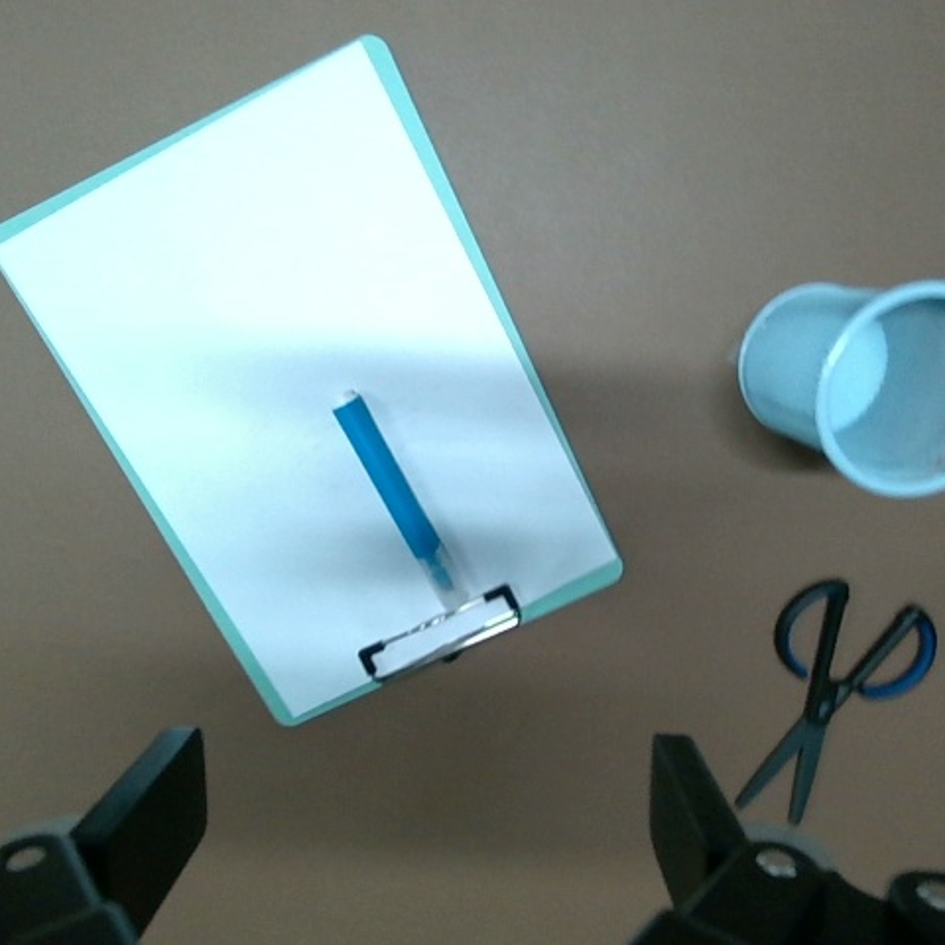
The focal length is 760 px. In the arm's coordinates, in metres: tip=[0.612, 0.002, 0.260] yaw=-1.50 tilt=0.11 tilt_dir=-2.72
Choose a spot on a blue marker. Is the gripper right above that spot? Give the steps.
Blue marker: at (386, 495)
Going straight down, the gripper lands at: (443, 484)
Error right in the image ≈ -0.029 m
Error up in the image ≈ -0.002 m
Image right, in the arm's axes = (cos(yaw), sin(yaw)) = (cos(-1.50), sin(-1.50)) = (0.071, -0.997)
Image up, in the arm's axes = (-sin(yaw), cos(yaw)) = (0.997, 0.071)
Move = error right × image right + error up × image up = -0.029 × (0.071, -0.997) + (-0.002) × (0.997, 0.071) = (-0.004, 0.029) m
Target = tip + move = (0.612, 0.002) + (-0.004, 0.029) = (0.608, 0.031) m
Distance to move = √((-0.004)² + 0.029²) = 0.029 m
Lined up (within 0.02 m)? 0.029 ≥ 0.02, so no
